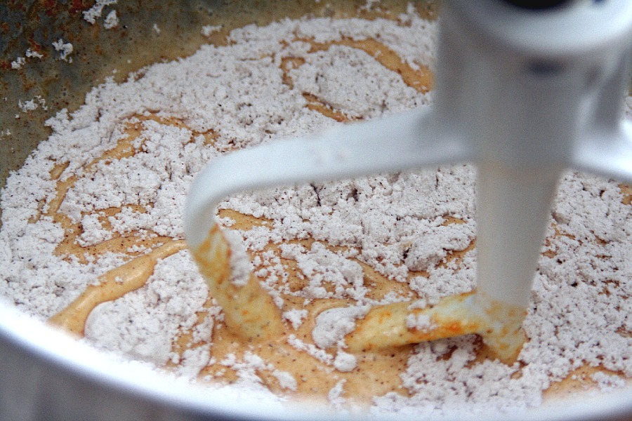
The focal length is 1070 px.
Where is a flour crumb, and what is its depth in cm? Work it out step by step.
Position in the image: (336, 325)
Endpoints: (314, 340), (369, 306)
Apparent size = √((369 − 314)² + (340 − 306)²) = 65 px
True size ≈ 2.1 cm
Distance from the camera = focal length × true size / apparent size = 1070 × 2.1 / 65 = 34.6 cm
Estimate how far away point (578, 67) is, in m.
0.250
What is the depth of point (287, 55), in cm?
43.5
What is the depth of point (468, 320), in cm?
33.0
